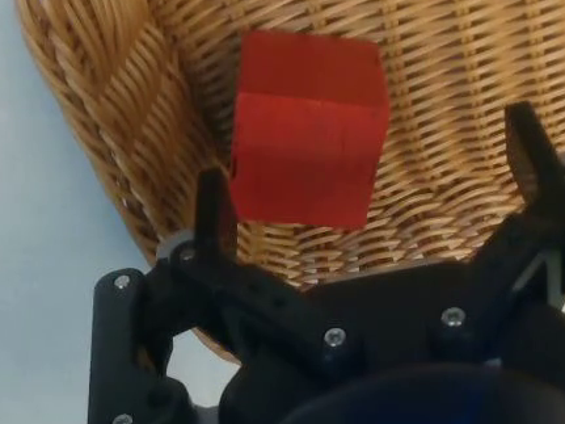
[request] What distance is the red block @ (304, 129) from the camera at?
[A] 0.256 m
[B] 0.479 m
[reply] A
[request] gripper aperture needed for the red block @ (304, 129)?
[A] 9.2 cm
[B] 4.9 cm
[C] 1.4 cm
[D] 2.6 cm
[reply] B
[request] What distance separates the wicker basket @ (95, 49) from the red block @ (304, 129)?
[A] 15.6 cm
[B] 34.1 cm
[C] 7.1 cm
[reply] C
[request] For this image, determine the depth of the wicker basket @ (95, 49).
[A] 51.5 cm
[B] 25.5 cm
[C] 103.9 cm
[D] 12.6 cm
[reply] B
